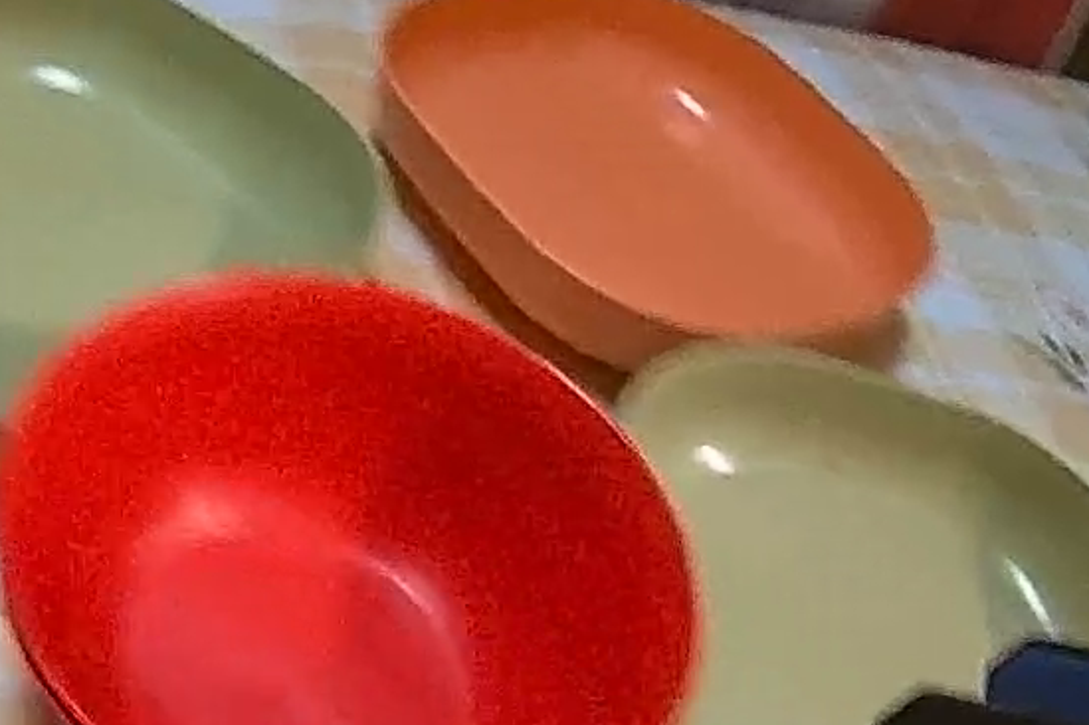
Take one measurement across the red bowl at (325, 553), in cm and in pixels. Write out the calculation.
Physical span: about 11.5 cm
Edge pixels: (5, 442), (676, 710)
Span in the image = sqrt((676 - 5)^2 + (710 - 442)^2) = 723 px
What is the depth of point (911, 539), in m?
0.34
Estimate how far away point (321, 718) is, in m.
0.27
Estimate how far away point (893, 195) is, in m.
0.40
